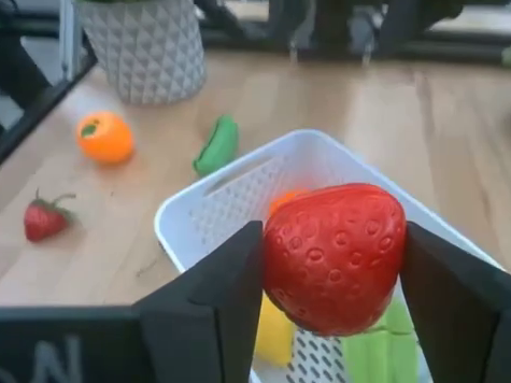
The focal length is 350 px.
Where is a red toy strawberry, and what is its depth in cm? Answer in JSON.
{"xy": [47, 217], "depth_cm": 30.7}
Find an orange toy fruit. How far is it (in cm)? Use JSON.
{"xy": [104, 133], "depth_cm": 35.6}
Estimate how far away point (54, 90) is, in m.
0.479
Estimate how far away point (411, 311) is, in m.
0.090
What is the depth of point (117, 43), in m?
0.387
